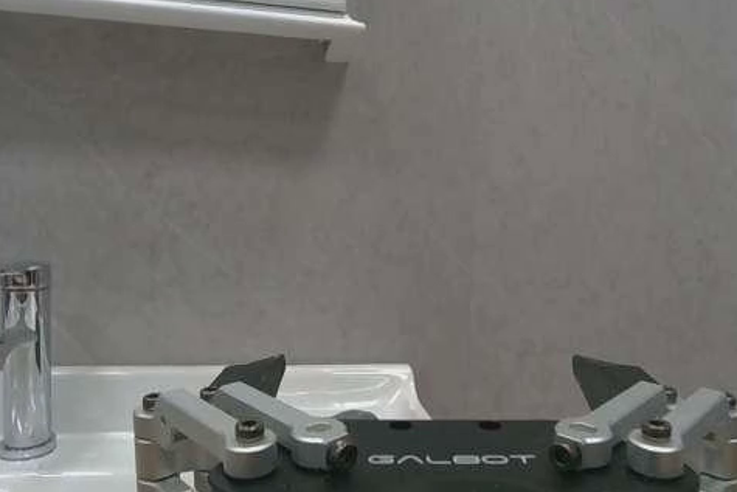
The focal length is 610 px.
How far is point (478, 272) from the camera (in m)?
0.768
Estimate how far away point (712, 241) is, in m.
0.836
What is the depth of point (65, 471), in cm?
56.7
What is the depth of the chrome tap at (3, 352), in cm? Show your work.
Physical size ≈ 19.0 cm
Edges: (0, 268), (7, 459)
Size in pixels = √((7 - 0)² + (459 - 268)²) = 191 px
Depth = focal length × physical size / size in pixels = 610 × 19.0 / 191 = 60.7 cm
